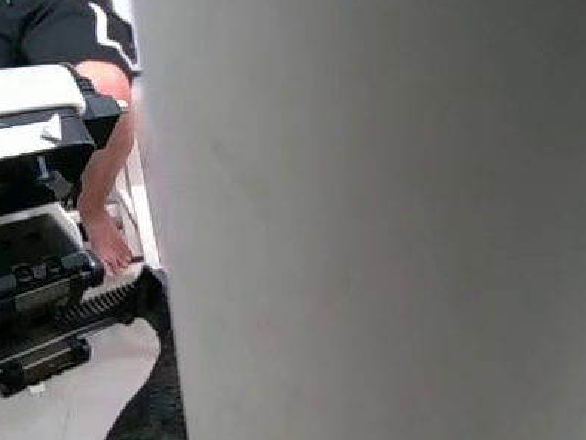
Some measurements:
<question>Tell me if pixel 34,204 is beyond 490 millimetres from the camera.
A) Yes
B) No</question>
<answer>B)</answer>
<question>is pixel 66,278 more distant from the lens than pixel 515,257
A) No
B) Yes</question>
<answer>B)</answer>
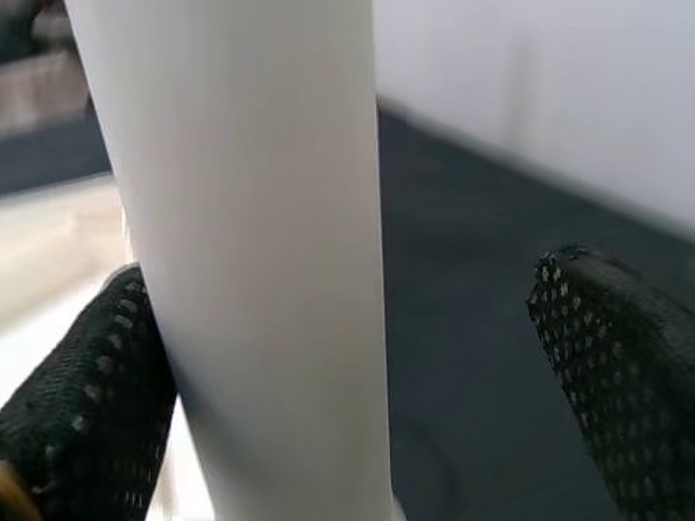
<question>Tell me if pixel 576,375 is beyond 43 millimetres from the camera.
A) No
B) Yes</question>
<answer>B)</answer>
